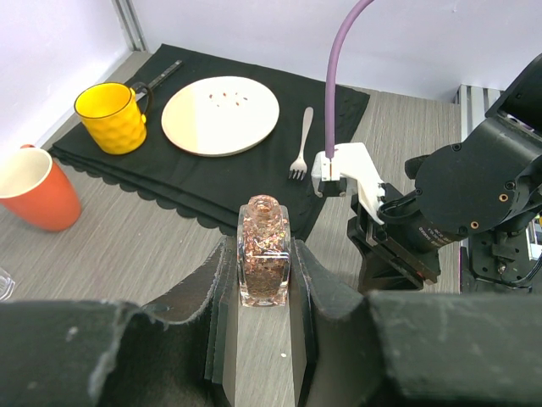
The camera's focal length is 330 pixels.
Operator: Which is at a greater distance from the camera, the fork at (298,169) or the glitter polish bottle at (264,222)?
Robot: the fork
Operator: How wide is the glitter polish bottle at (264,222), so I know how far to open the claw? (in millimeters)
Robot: 19 mm
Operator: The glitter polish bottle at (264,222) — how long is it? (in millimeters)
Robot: 46 mm
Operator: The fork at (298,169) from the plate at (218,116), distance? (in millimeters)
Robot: 188 mm
